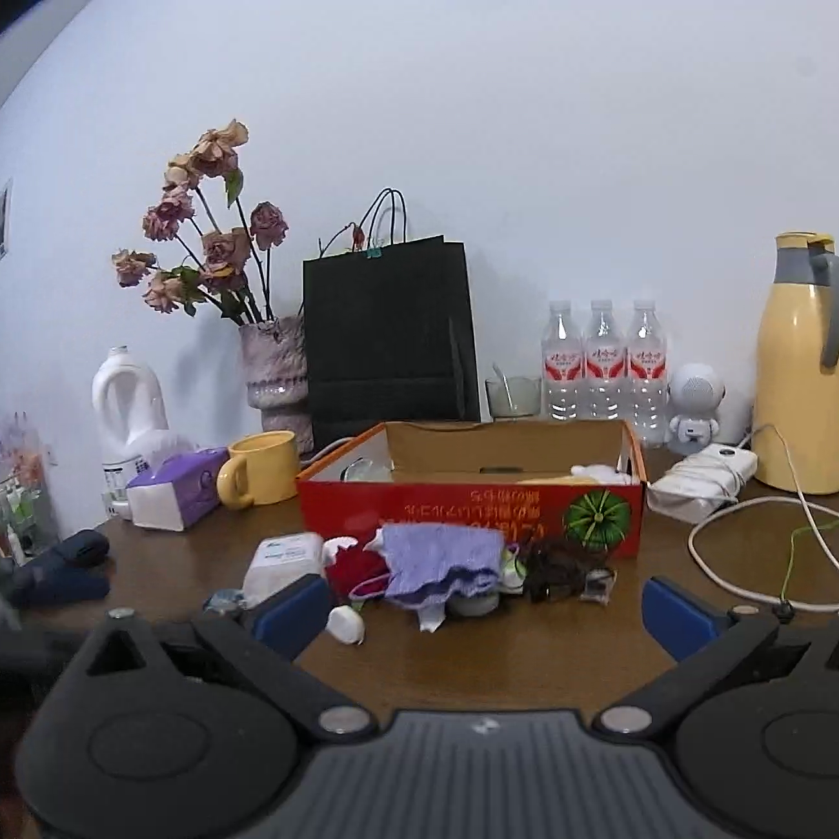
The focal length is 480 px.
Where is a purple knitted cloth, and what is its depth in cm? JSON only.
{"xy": [439, 565], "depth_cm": 31.0}
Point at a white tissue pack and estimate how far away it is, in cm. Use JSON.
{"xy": [284, 562], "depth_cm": 34.8}
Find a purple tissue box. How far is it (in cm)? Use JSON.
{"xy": [177, 491], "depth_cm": 49.2}
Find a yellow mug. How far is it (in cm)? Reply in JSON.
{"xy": [261, 468], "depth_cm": 56.7}
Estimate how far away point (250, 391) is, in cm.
74.7
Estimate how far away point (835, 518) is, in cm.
42.4
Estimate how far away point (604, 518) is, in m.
0.397
